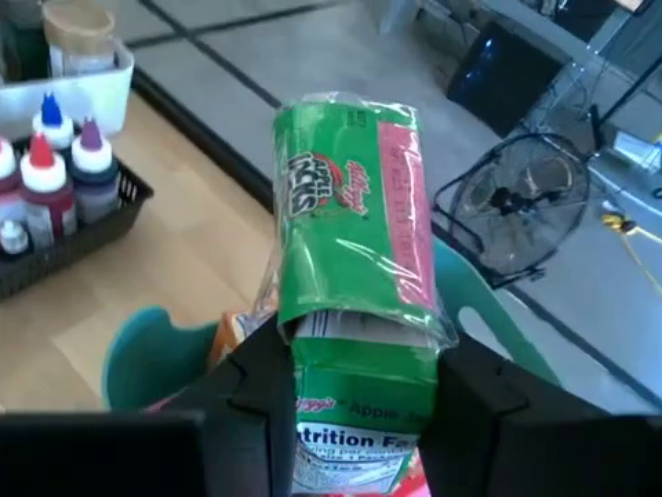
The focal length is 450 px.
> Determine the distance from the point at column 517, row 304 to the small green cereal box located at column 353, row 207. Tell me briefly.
Estimated: 1.91m.
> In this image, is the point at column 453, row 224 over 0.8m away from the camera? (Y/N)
Y.
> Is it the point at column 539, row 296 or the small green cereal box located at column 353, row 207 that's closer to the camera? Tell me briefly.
The small green cereal box located at column 353, row 207 is closer.
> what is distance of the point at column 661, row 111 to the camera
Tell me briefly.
Depth: 3.47m.
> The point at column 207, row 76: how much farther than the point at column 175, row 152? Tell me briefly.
1.58m farther.
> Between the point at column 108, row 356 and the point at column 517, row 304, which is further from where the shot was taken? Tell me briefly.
The point at column 517, row 304 is the more distant one.
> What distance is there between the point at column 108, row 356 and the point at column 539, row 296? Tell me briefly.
About 1.95m, straight-line.
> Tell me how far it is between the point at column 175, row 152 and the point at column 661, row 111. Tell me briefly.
About 4.11m, straight-line.
